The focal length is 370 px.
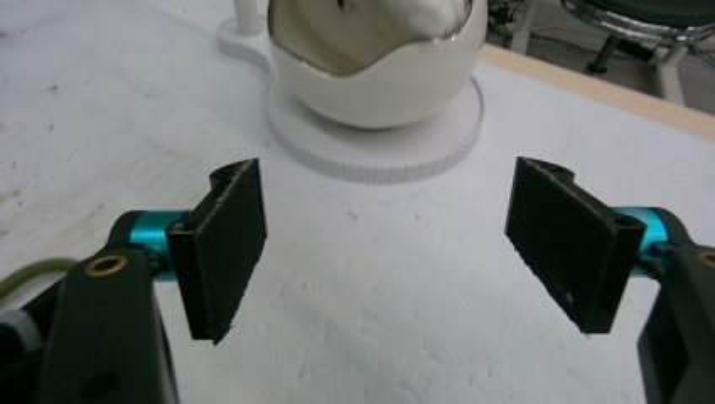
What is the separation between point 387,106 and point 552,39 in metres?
1.89

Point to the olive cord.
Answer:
(26, 273)

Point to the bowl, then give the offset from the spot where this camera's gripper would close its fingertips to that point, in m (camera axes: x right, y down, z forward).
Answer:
(380, 68), offset (0.003, -0.075, 0.074)

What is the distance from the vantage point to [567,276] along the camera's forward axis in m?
0.09

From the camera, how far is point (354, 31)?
24.4 cm

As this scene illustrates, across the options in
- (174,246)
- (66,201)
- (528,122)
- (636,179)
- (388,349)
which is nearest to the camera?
(174,246)

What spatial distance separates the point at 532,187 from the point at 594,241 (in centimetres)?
2.6

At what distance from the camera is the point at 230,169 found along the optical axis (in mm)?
101

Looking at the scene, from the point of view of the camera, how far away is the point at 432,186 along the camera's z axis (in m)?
0.24

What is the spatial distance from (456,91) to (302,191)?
115 millimetres

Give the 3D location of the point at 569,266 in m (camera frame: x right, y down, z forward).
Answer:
(0.050, 0.015, 0.086)

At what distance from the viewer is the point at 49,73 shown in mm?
305

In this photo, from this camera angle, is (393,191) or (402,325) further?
(393,191)

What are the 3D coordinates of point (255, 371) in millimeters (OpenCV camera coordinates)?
(-46, 77, 166)

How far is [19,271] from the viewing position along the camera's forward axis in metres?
0.18

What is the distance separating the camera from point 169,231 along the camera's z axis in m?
0.07

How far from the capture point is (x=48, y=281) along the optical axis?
0.19 m

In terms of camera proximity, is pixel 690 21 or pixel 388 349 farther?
pixel 690 21

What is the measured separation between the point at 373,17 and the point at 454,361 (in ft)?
0.64
